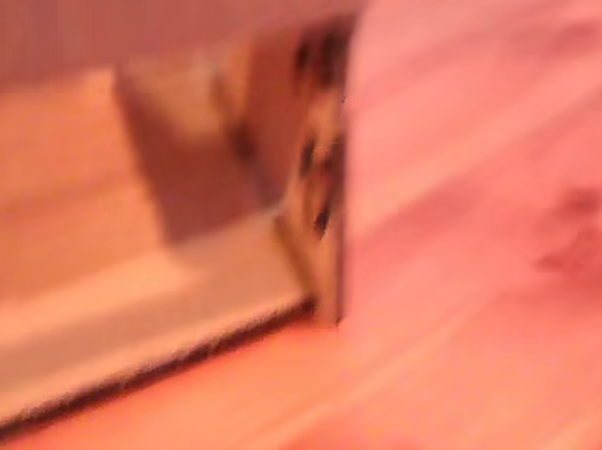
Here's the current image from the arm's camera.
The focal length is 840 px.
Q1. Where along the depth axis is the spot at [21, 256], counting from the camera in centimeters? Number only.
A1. 23.1

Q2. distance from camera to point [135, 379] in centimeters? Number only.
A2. 21.6

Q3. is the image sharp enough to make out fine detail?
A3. No, it's quite blurry and fine detail is smeared.

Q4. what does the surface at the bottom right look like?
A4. a streaky, wood-like surface

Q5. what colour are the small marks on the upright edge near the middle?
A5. dark brown or black

